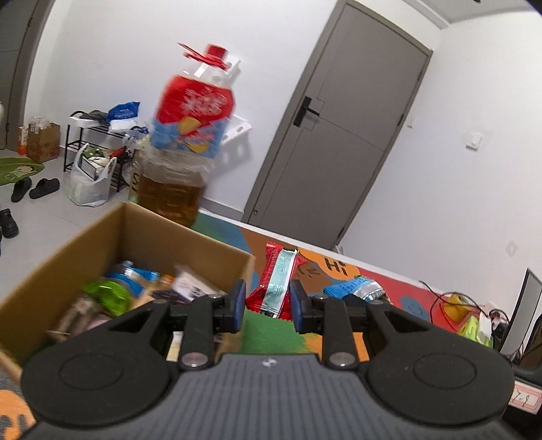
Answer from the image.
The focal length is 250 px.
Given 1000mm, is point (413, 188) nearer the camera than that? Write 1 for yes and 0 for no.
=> 0
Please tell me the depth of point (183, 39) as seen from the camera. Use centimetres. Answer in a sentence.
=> From where the picture was taken, point (183, 39) is about 134.5cm away.
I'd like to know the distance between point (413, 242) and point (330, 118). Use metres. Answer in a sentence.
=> The straight-line distance between point (413, 242) and point (330, 118) is 1.024m.
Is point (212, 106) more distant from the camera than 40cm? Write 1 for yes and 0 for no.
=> 0
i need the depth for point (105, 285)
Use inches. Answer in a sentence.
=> In this image, the depth of point (105, 285) is roughly 7.9in.
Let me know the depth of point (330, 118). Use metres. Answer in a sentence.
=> The distance from the camera to point (330, 118) is 1.663m.
